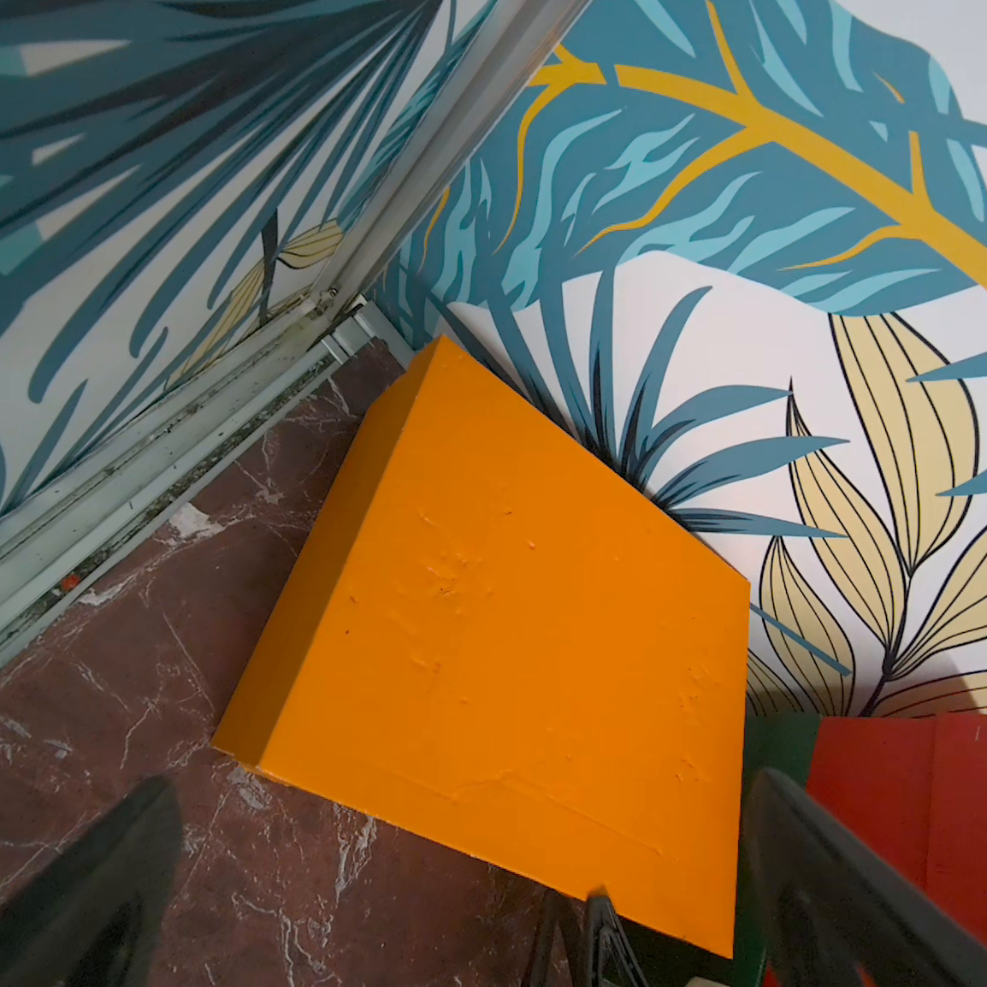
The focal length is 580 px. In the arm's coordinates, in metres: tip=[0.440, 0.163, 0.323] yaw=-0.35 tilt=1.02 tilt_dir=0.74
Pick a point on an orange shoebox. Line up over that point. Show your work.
Orange shoebox: at (493, 682)
Going straight down, the gripper lands at: (129, 745)
Offset right in the image ≈ 0.157 m
Offset up in the image ≈ 0.031 m
Image right, in the arm's axes = (cos(yaw), sin(yaw)) = (cos(-0.35), sin(-0.35)) = (0.939, -0.343)
Image up, in the arm's axes = (-sin(yaw), cos(yaw)) = (0.343, 0.939)
Move = offset right * image right + offset up * image up = 0.157 * (0.939, -0.343) + 0.031 * (0.343, 0.939) = (0.158, -0.025) m
Goal = tip + move = (0.440, 0.163) + (0.158, -0.025) = (0.598, 0.138) m
Distance to move = sqrt(0.158^2 + (-0.025)^2) = 0.160 m
Lined up before the move (within 0.02 m)? 0.160 >= 0.02, so no
